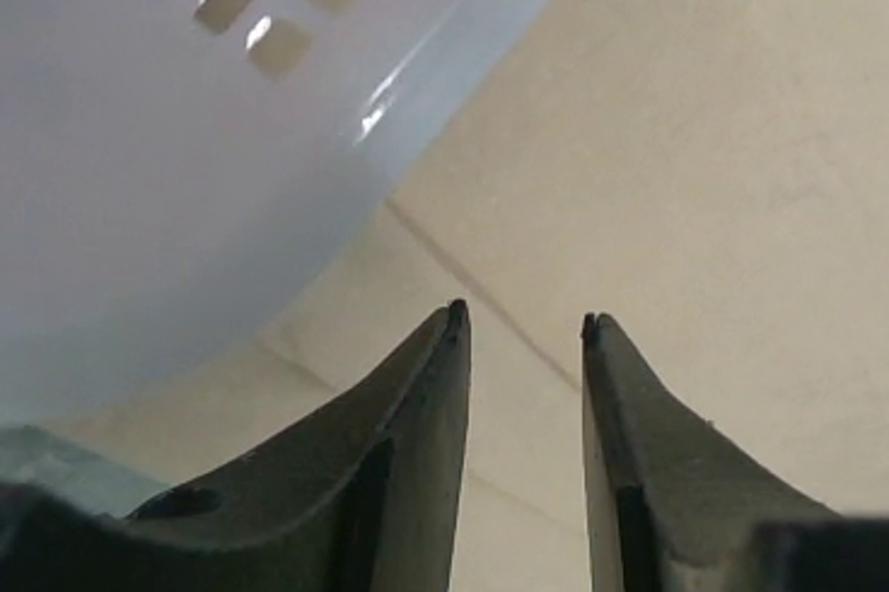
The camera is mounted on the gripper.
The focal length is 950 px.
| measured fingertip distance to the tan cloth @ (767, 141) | 198 mm. |
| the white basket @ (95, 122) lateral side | Left. |
